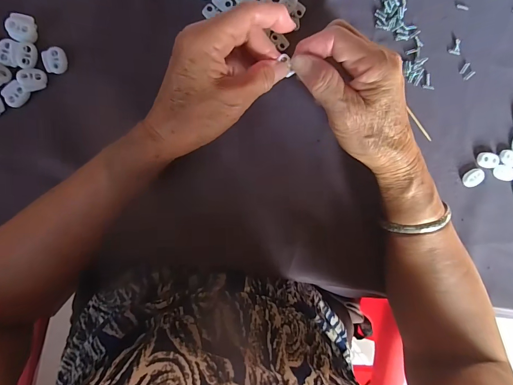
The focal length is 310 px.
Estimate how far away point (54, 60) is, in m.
0.272
